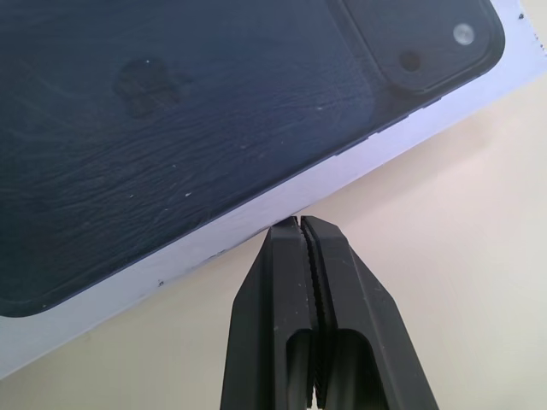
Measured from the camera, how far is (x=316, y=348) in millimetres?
62

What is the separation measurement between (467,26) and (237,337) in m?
0.11

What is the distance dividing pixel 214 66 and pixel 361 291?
0.225 ft

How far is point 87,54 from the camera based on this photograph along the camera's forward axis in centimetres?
8.6

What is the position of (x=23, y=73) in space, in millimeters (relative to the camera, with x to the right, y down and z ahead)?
(-62, -33, 85)

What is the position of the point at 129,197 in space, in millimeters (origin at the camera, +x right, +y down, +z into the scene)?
(-36, -2, 86)

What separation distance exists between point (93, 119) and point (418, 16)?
9.8 centimetres

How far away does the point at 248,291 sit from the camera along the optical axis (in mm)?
70

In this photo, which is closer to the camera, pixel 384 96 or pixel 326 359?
pixel 326 359

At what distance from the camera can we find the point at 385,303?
2.64 inches

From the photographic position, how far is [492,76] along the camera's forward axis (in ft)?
0.34

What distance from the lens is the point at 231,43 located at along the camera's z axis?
92 millimetres

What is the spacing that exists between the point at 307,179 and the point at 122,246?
0.05 metres

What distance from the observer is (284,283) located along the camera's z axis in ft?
0.22

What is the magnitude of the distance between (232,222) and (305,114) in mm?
36

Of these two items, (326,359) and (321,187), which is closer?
(326,359)

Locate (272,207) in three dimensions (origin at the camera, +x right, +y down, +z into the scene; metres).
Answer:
(0.001, 0.001, 0.090)

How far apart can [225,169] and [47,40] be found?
0.06 meters

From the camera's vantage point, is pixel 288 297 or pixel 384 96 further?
pixel 384 96

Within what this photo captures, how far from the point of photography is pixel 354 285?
6.7 cm

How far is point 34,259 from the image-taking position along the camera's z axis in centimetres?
8.3
